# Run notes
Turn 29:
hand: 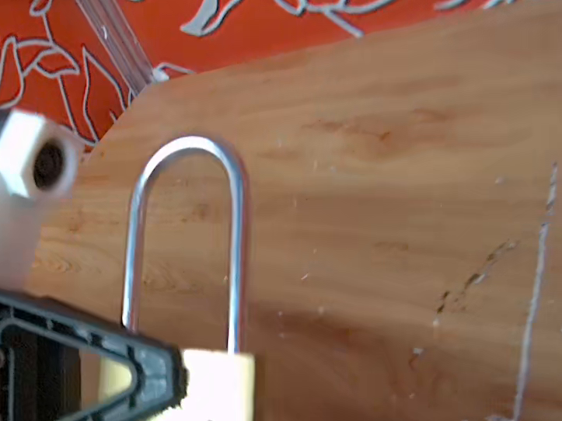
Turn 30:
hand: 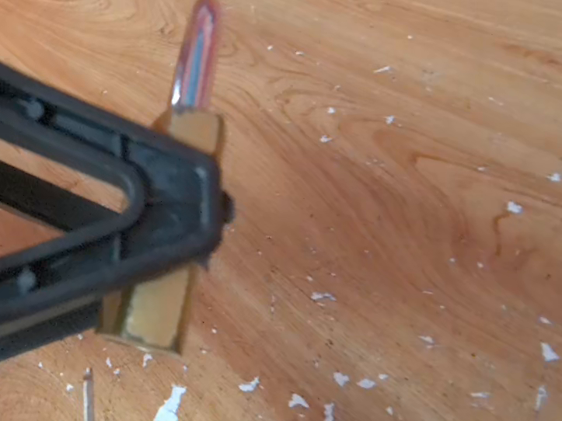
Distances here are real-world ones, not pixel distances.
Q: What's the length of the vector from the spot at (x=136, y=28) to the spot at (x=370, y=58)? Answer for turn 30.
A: 16.3 centimetres.
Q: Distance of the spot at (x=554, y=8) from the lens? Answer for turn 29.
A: 51.2 centimetres.
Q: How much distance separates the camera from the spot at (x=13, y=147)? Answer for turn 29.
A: 19.5 centimetres.
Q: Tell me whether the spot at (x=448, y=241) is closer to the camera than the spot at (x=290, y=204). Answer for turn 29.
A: Yes.
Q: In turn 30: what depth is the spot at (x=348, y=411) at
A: 20.0 centimetres.
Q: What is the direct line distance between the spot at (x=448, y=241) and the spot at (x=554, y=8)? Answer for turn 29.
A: 23.2 centimetres.
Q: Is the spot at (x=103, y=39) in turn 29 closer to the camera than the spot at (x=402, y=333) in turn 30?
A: No.
